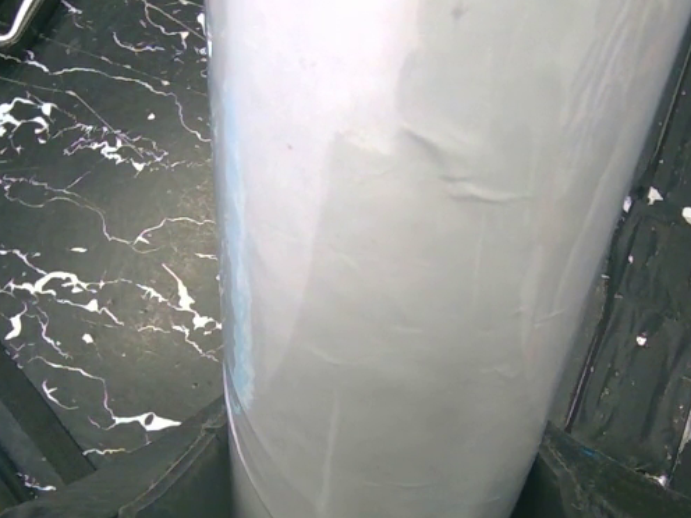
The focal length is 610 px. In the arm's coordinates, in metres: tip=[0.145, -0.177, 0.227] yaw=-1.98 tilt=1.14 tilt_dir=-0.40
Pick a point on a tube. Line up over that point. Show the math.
Tube: pixel (433, 113)
Where the gripper would land: (371, 400)
Error right in the image ≈ 0.010 m
Error up in the image ≈ 0.016 m
Image right, in the arm's axes = (cos(yaw), sin(yaw)) = (cos(-1.98), sin(-1.98)) = (-0.398, -0.917)
Image up, in the arm's axes = (-sin(yaw), cos(yaw)) = (0.917, -0.398)
Move = error right × image right + error up × image up = 0.010 × (-0.398, -0.917) + 0.016 × (0.917, -0.398) = (0.011, -0.016) m
Goal = tip + move = (0.145, -0.177) + (0.011, -0.016) = (0.156, -0.193) m
Length of the move = √(0.011² + (-0.016)²) = 0.019 m
Lined up already (within 0.02 m)? 0.019 < 0.02, so yes
